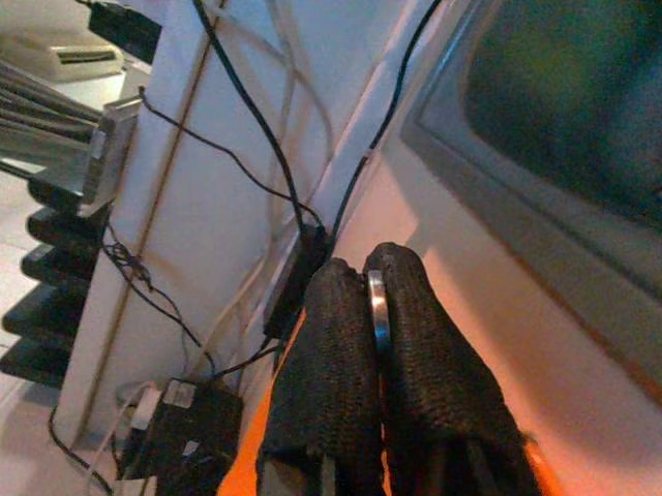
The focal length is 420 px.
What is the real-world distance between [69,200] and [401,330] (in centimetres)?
54.2

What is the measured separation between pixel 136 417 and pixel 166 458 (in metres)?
0.064

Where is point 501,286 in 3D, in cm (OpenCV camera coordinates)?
(7.2, 1.6, 18.1)

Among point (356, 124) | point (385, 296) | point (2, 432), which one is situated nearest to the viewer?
point (385, 296)

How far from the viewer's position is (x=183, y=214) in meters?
0.472

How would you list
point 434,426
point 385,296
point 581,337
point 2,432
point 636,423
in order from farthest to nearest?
point 2,432
point 581,337
point 636,423
point 385,296
point 434,426

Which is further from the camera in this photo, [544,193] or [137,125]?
[137,125]

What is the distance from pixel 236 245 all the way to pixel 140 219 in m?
0.108

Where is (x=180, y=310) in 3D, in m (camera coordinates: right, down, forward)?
(-0.198, 0.077, 0.539)

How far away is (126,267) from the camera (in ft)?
1.570

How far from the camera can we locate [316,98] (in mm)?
430

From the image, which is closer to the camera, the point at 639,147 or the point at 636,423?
the point at 636,423

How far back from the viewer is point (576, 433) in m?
0.125

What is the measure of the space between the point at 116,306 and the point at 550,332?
507mm

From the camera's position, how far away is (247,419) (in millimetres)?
523

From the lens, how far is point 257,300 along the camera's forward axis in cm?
52.8

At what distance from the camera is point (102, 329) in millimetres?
531

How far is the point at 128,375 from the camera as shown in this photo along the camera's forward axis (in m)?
0.592

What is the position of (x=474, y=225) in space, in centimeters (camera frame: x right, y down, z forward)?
(7.4, -1.3, 22.0)

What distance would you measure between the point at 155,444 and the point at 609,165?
557 millimetres

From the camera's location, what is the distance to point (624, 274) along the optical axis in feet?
0.421

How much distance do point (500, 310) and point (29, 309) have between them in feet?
2.141

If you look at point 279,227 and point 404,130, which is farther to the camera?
point 279,227
